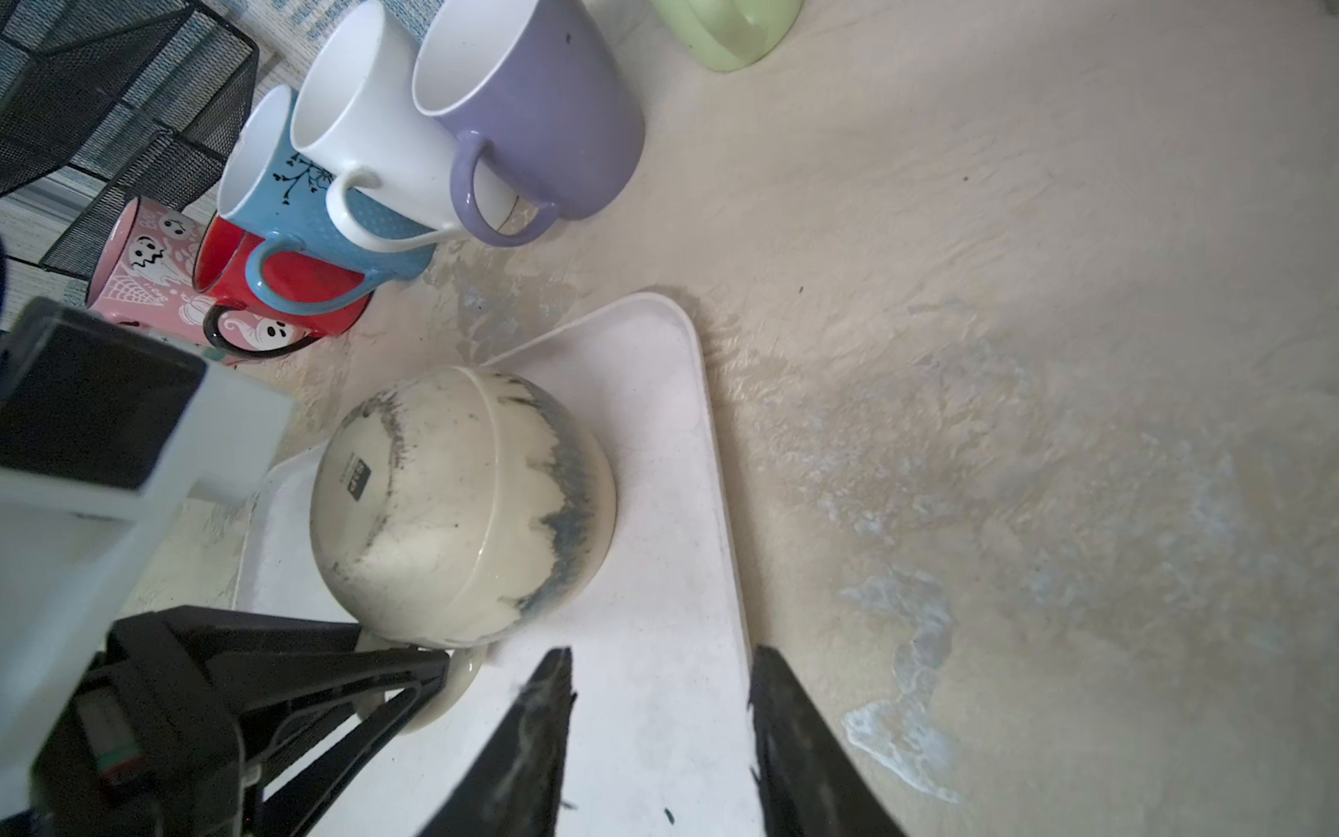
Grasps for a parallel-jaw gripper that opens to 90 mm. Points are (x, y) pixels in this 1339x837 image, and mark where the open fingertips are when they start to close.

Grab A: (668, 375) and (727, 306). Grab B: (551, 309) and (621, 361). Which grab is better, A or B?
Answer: A

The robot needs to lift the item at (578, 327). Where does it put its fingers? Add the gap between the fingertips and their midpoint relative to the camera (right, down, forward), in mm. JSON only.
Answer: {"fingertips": [[665, 365], [710, 298]], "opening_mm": 34, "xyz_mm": [11, -33, 208]}

